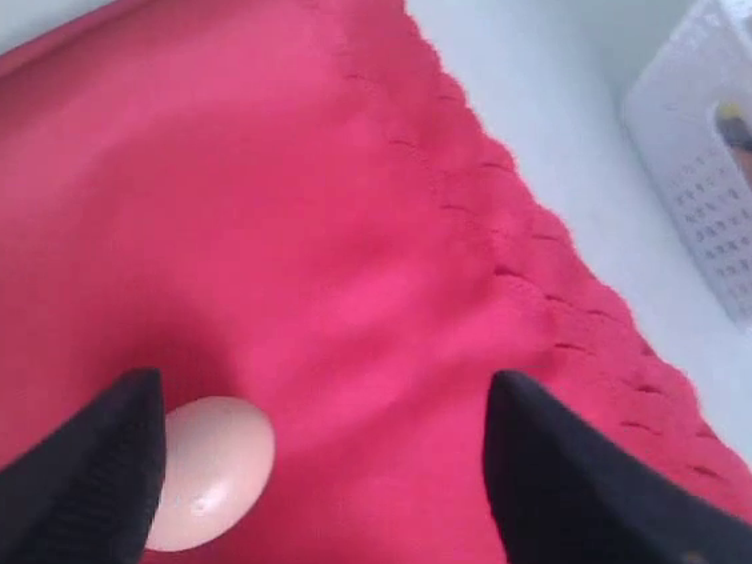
I need to move sideways to line up with the egg at (220, 438), and the move is 0.035 meters to the left.
For the tool tip to get to the white basket at (700, 71), move it 0.144 meters to the right, 0.043 meters up and 0.156 meters forward.
To line up on the egg at (220, 438), the camera view shows the gripper should go down.
In the gripper's forward direction, the gap from the tips to the egg at (220, 438) measures 0.081 meters.
